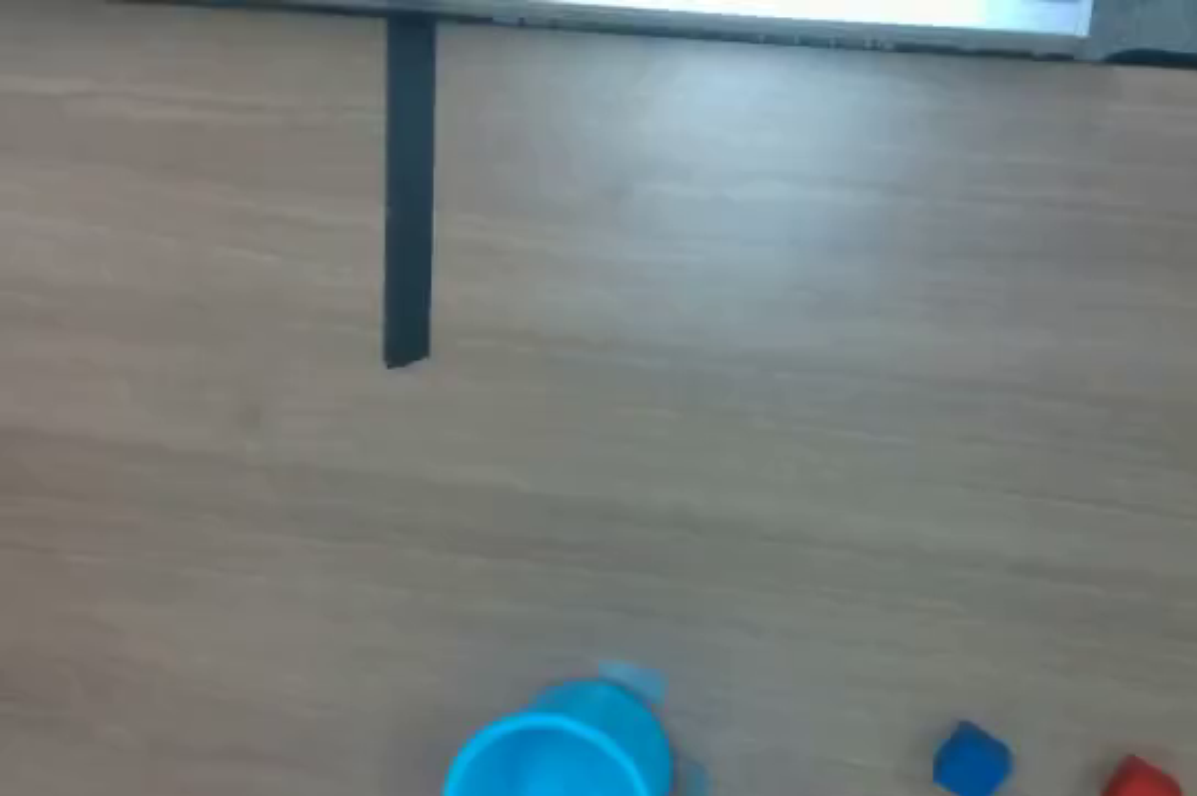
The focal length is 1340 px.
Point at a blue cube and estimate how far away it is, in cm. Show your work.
Pixel: (971, 759)
Edges: (954, 792), (991, 734)
Apparent span = √((991 - 954)² + (792 - 734)²) = 69 px
Physical span ≈ 3.1 cm
Distance from the camera = focal length × physical span / apparent span = 1340 × 3.1 / 69 = 60.2 cm
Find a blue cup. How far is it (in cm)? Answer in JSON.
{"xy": [555, 792], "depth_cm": 67.6}
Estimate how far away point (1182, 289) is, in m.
0.57
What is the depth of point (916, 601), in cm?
62.4
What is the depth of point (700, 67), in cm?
59.0
